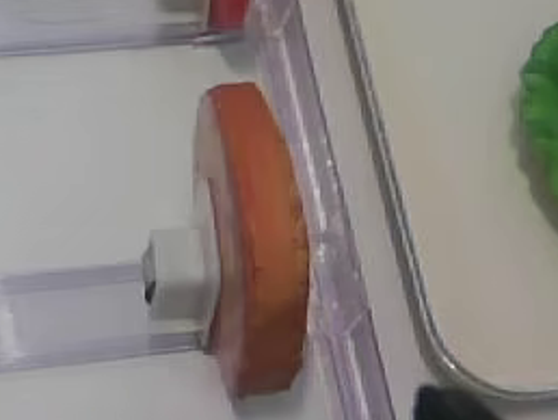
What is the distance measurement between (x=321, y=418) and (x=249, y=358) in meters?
0.073

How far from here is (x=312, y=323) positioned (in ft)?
1.249

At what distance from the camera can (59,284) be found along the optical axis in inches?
14.59

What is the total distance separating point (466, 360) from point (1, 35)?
216 millimetres

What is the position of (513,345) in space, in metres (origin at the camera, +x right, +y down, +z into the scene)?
(0.083, 0.048, 0.388)

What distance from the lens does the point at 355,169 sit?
1.339ft

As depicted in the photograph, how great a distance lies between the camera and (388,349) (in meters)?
0.378

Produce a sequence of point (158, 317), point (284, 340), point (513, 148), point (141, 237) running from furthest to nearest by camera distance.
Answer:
point (513, 148)
point (141, 237)
point (158, 317)
point (284, 340)

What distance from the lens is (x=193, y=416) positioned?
358 mm

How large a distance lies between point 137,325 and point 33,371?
0.127 ft

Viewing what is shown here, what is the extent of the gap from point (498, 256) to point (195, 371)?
0.400ft

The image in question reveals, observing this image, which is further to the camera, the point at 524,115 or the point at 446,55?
the point at 446,55

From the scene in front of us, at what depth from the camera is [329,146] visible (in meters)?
0.410

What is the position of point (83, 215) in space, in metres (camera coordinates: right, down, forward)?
(-0.072, 0.002, 0.384)

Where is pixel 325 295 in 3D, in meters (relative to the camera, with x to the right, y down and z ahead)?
(0.016, 0.031, 0.384)

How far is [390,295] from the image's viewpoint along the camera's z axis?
38.8cm

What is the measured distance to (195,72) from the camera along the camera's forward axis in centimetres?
41.8

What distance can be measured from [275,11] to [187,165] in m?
0.079

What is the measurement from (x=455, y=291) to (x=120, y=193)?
0.419ft

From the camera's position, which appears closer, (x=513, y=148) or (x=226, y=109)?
(x=226, y=109)

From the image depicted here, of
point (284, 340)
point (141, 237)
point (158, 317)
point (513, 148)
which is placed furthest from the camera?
point (513, 148)

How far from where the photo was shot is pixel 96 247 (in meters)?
0.379
